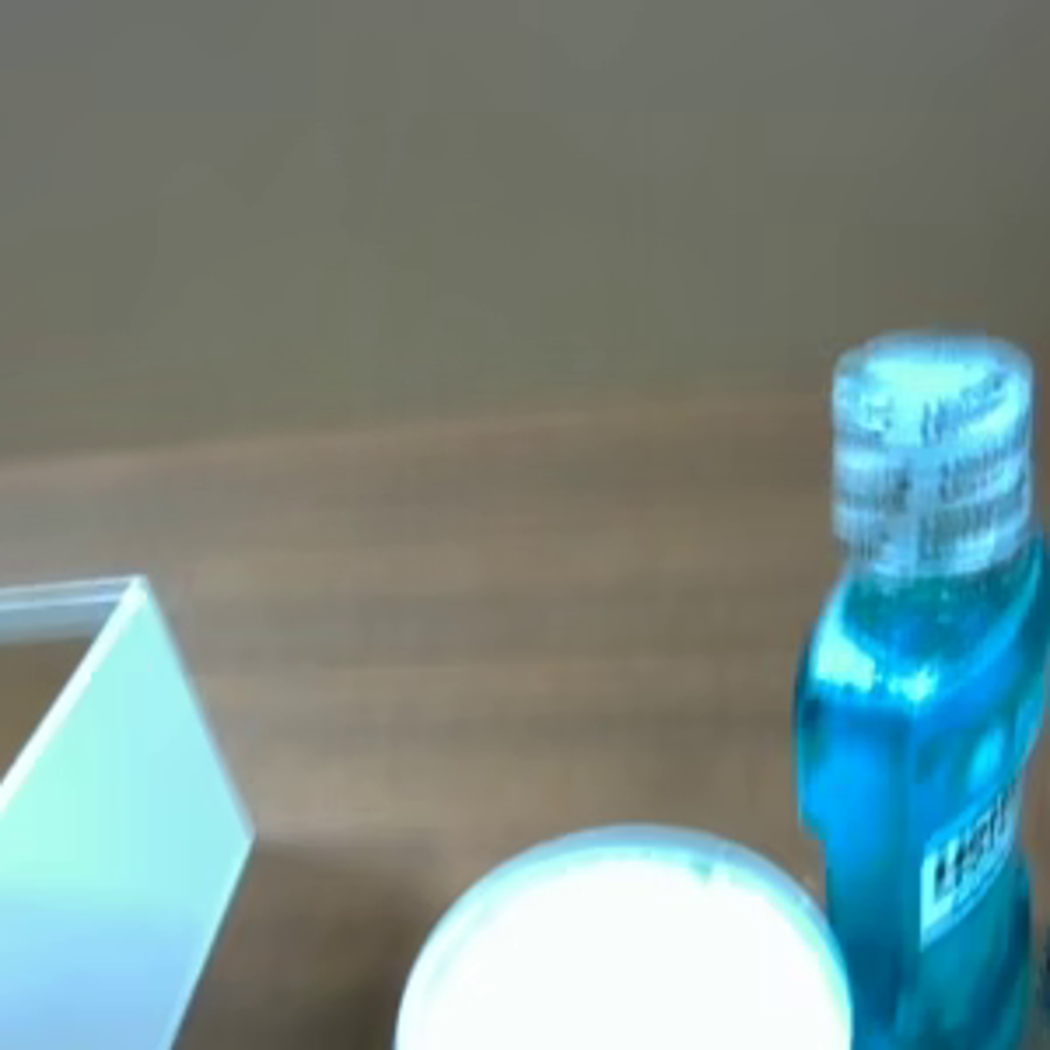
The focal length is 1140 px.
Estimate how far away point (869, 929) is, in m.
0.214
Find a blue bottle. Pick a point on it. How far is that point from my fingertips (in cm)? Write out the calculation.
Where the fingertips would meet: pixel (526, 931), depth ≈ 9.5 cm
Blue bottle: pixel (932, 638), depth ≈ 18.7 cm
Ahead = object depth - fingertip depth = 18.7 - 9.5 = 9.2 cm
Right of the fingertips ≈ 6.7 cm
Down from the fingertips ≈ -1.4 cm
Total distance = sqrt(ahead^2 + right^2 + down^2) = sqrt(9.2^2 + 6.7^2 + (-1.4)^2) = 11.5 cm
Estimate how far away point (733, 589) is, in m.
0.451
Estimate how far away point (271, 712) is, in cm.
43.4
